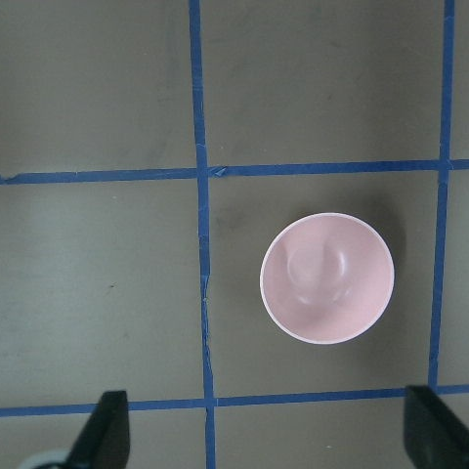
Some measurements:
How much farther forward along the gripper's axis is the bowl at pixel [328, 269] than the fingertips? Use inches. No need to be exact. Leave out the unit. 11
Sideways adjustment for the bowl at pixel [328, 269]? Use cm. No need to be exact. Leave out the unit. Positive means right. 8
